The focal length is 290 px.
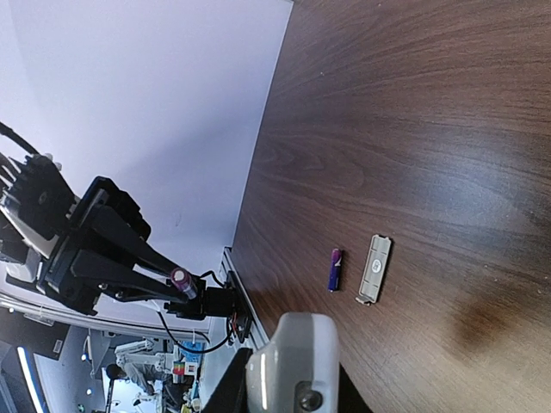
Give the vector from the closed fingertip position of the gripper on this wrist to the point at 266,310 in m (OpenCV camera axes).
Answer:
(-0.023, 0.116, 0.359)

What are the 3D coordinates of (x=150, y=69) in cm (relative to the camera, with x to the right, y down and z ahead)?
(-31.0, -32.5, 60.2)

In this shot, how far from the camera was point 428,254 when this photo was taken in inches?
7.51

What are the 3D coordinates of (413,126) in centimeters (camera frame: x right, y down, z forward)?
(11.3, -6.7, 22.4)

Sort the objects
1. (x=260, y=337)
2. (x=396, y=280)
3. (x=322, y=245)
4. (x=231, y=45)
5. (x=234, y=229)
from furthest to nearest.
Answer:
(x=234, y=229) → (x=231, y=45) → (x=260, y=337) → (x=322, y=245) → (x=396, y=280)

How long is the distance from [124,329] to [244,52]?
2.730 feet

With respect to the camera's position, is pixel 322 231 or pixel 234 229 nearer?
pixel 322 231

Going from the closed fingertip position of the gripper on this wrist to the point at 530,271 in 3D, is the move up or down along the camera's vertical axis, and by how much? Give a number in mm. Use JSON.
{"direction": "up", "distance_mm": 18}

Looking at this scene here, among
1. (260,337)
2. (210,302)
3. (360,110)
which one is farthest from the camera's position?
(210,302)

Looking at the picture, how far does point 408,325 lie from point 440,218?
0.083 metres

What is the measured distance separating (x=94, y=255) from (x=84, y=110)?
0.596m

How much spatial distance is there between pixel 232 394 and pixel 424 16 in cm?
31.1

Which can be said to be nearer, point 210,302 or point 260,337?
point 260,337

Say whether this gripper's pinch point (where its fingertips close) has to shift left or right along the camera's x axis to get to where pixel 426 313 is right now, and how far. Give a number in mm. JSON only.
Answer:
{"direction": "right", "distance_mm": 103}

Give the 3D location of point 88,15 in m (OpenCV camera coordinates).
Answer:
(-0.479, -0.474, 0.512)

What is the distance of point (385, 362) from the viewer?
0.203 metres

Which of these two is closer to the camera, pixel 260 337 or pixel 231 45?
pixel 260 337

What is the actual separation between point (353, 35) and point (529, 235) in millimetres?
325

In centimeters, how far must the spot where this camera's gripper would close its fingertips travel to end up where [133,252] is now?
13.2

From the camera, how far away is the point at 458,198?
17.4 cm

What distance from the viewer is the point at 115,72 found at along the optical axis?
57.6cm

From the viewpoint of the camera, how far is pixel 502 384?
111 mm

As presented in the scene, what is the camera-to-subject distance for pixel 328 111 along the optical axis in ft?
1.220

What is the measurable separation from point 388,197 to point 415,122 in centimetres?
6.9

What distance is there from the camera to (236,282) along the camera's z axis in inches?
24.20

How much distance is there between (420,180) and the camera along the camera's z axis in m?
0.209

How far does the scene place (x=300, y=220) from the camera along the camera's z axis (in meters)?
0.396
